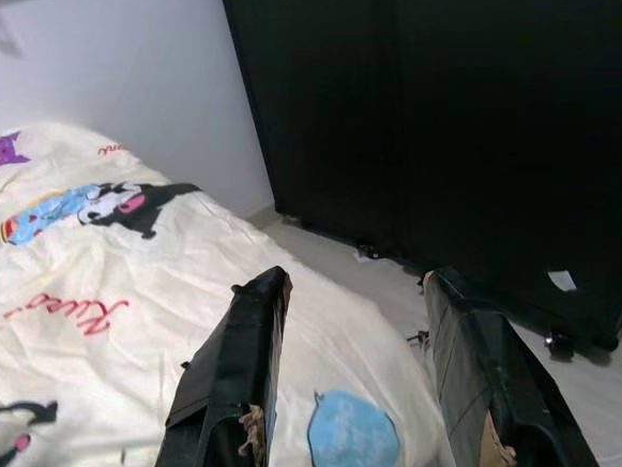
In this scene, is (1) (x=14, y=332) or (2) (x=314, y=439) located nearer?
(2) (x=314, y=439)

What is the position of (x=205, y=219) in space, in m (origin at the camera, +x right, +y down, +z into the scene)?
(-0.136, -0.019, 0.555)

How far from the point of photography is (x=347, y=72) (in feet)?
2.79

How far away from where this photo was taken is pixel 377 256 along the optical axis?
113.7 centimetres

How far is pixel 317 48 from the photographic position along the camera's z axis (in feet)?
2.85

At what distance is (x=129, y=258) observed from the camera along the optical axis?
483 mm

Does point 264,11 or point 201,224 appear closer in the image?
point 201,224

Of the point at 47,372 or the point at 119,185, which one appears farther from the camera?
the point at 119,185

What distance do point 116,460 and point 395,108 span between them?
71.6 cm

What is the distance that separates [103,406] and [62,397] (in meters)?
0.03

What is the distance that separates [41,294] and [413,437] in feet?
1.30

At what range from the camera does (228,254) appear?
1.589 feet

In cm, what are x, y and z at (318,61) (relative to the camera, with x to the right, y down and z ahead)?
(1.5, -35.3, 88.4)

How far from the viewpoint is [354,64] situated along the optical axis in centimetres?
83.3

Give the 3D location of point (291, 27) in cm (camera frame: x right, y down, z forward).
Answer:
(-4.0, -42.6, 88.8)

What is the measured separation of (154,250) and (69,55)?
63.0cm

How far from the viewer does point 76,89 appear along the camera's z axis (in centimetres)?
90.0

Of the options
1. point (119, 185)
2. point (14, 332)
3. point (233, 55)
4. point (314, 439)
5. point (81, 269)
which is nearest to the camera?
point (314, 439)

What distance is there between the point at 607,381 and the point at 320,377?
27.70 inches

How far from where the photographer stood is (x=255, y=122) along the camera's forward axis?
1139mm

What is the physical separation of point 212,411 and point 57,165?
2.795 ft

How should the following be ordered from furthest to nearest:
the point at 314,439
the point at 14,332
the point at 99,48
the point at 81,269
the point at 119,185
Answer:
the point at 99,48, the point at 119,185, the point at 81,269, the point at 14,332, the point at 314,439

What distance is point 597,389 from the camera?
786mm
